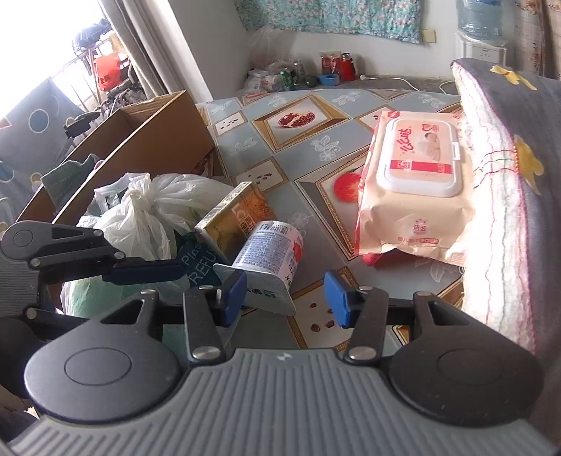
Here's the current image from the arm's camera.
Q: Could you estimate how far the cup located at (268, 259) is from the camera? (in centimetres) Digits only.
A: 20.6
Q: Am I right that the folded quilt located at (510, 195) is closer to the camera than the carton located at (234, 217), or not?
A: yes
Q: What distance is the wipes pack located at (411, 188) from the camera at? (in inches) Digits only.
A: 8.1
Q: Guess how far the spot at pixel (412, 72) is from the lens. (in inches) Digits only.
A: 52.3
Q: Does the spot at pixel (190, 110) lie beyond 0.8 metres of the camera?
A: no
